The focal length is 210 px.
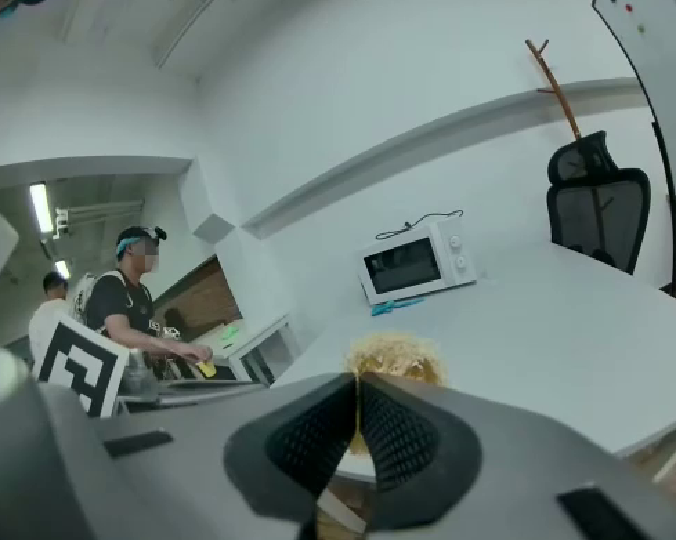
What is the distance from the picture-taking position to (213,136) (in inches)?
57.47

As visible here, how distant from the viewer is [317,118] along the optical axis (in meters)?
1.072

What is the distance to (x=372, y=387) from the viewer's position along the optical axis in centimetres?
9.1

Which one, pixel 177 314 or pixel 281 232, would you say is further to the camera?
pixel 177 314

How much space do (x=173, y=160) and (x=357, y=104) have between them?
1.408 meters

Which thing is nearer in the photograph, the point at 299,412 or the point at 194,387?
the point at 299,412

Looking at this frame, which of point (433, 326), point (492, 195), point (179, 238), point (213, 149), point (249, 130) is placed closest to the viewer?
point (433, 326)

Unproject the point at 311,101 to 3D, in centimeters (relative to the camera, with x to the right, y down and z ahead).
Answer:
(-17.7, -101.5, 105.6)

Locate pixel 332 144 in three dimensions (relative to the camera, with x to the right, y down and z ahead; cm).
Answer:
(-4.1, -71.5, 108.1)

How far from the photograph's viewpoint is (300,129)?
44.70 inches

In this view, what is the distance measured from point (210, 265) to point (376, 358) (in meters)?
2.493

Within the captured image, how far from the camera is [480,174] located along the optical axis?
0.886 meters

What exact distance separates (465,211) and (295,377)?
3.588 ft

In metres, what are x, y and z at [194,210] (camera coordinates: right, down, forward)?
(-1.181, -0.480, 1.510)

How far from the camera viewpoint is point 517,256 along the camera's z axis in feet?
2.292

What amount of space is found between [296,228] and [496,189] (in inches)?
51.04

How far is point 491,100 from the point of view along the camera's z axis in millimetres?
663

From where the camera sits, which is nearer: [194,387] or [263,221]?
[194,387]

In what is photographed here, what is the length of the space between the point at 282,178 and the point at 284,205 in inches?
8.76

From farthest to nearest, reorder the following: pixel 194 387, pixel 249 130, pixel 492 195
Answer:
pixel 249 130 > pixel 492 195 > pixel 194 387

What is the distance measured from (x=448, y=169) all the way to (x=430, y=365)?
1161 mm

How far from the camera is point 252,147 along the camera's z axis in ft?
4.341

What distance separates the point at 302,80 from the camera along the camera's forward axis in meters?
1.039
